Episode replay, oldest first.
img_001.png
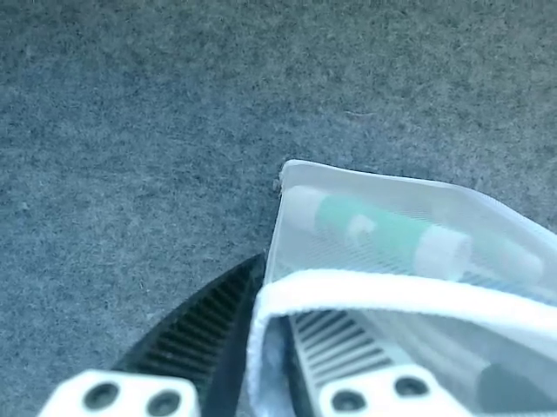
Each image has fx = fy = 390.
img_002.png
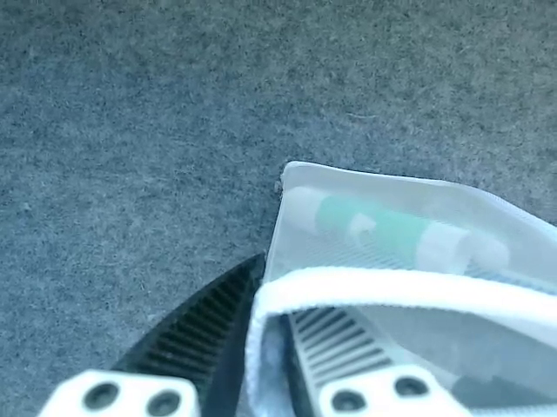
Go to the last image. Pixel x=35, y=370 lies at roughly 28.6cm from the camera.
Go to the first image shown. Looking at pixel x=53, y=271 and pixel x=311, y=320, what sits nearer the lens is pixel x=311, y=320.
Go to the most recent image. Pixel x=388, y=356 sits 8.8cm from the camera.
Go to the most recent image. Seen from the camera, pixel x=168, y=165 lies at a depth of 28.2cm.
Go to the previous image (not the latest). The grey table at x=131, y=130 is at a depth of 28.1cm.
